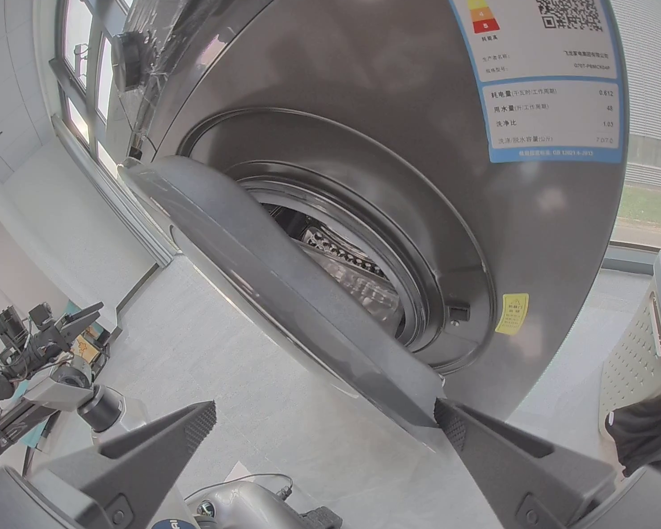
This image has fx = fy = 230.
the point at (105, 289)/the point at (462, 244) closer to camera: the point at (462, 244)
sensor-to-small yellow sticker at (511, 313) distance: 14.9 centimetres
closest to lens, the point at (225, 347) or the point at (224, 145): the point at (224, 145)
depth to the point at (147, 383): 110.8 centimetres
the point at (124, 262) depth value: 224.3 centimetres
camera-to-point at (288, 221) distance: 56.3 centimetres
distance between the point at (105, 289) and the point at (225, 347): 246.1 centimetres
